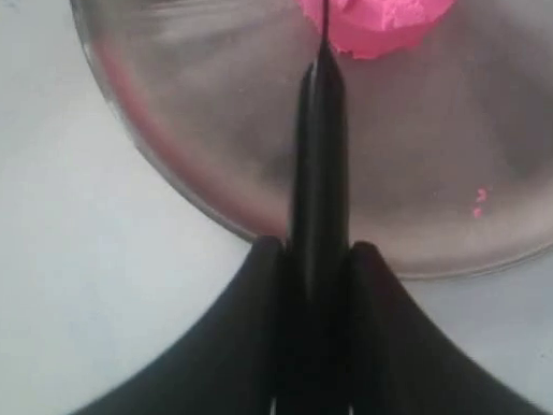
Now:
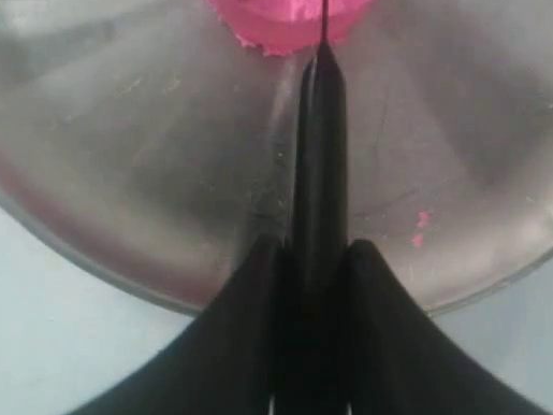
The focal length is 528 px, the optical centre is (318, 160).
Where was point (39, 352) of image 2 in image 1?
[176, 295]
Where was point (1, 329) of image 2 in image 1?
[148, 276]
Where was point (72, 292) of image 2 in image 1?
[202, 249]
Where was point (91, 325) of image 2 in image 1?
[216, 275]
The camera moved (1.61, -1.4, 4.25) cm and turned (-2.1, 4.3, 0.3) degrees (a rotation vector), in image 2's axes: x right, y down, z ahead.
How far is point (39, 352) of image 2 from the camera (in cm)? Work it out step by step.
Same point in image 1: (176, 295)
Lens distortion: small
With the camera's turn undone = (176, 295) rotated by (2.1, -4.3, -0.3) degrees = (135, 278)
Shift in x = 135 − 39 = 96 px
Pixels from centre = 135 − 318 = -183 px
Depth = (focal length × move right − pixels from centre × move ahead) ÷ shift = (528 × 1.61 − (-183) × 4.25) ÷ 96 = (850.08 − (-777.75)) ÷ 96 = 1627.83 ÷ 96 = 17.0 cm
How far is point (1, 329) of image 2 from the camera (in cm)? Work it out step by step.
Same point in image 1: (148, 276)
Lens distortion: small
With the camera's turn undone = (148, 276) rotated by (2.1, -4.3, -0.3) degrees = (105, 260)
Shift in x = 105 − 1 = 104 px
Pixels from centre = 105 − 318 = -213 px
Depth = (focal length × move right − pixels from centre × move ahead) ÷ shift = (528 × 1.61 − (-213) × 4.25) ÷ 104 = (850.08 − (-905.25)) ÷ 104 = 1755.33 ÷ 104 = 16.9 cm
